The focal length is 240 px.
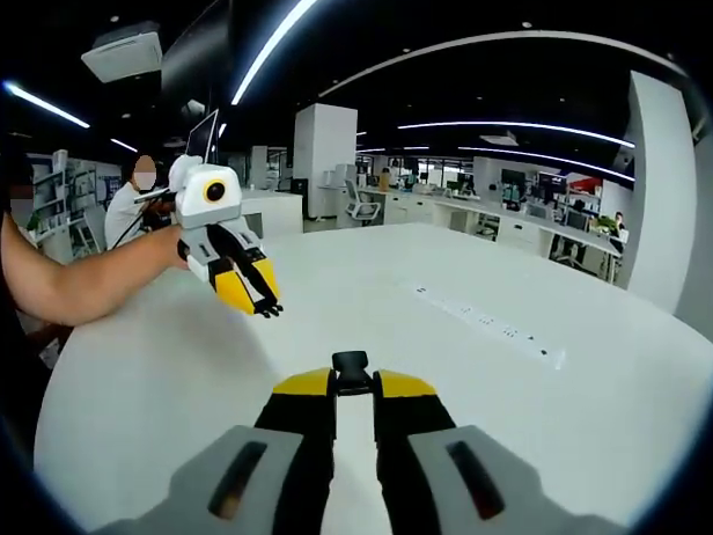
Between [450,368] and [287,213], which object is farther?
[287,213]

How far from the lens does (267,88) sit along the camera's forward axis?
3.405m

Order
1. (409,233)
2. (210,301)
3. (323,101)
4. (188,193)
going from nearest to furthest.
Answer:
(188,193) < (210,301) < (409,233) < (323,101)

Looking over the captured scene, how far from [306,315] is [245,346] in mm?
97

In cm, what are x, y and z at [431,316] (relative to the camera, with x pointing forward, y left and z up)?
(33.0, -10.6, -7.0)

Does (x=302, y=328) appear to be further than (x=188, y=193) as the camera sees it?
Yes

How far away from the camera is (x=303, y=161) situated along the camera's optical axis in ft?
15.589

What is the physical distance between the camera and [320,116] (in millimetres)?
4253

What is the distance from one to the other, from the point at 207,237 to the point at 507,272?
600mm

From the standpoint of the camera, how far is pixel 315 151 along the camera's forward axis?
14.619ft

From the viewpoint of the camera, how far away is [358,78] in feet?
10.026

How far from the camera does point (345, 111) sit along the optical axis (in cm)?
448.5

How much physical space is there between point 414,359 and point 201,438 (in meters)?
0.223

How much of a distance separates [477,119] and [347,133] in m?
2.733

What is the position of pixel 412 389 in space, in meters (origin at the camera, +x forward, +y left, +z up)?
(0.088, -0.023, -0.049)

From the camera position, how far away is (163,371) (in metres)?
0.183

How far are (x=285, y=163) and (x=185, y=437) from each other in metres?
6.007

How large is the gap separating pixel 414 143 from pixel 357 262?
541.3cm

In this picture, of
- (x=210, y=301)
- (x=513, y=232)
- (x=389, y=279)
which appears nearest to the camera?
(x=210, y=301)

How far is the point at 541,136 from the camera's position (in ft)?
11.735

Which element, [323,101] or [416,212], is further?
[323,101]

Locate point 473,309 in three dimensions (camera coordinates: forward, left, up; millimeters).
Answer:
(348, -184, -66)

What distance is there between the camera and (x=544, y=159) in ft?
12.497
